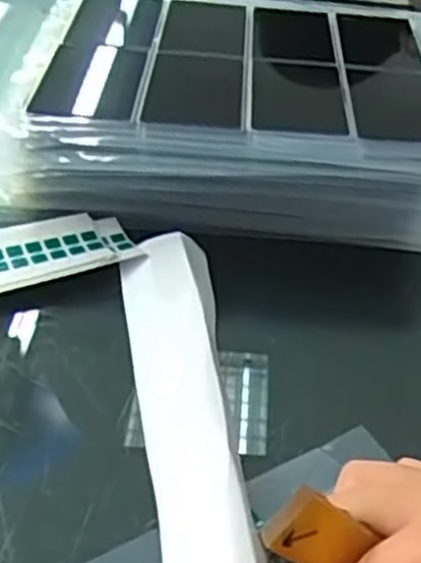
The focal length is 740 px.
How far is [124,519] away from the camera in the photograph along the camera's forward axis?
11.16 inches

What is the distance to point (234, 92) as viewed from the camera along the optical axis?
1.537ft

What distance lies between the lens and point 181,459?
311mm

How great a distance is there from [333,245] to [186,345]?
0.410ft

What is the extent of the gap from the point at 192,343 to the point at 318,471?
8.5cm

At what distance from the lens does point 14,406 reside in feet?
1.069

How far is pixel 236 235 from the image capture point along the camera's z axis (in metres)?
0.428

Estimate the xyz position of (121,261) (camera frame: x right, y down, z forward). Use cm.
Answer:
(-4.6, -1.0, 39.9)

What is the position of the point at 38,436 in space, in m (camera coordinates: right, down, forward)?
(-0.072, 0.065, 0.314)

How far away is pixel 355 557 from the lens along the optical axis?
0.233 m

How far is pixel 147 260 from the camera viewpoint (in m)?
0.399

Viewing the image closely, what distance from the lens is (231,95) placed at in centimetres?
47.0

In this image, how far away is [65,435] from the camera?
1.034ft

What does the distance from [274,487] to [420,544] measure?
8.7 cm

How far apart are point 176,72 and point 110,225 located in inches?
4.35

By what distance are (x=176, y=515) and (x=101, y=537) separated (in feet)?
0.107

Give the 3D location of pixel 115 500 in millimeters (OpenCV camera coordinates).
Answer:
(-37, 86, 291)
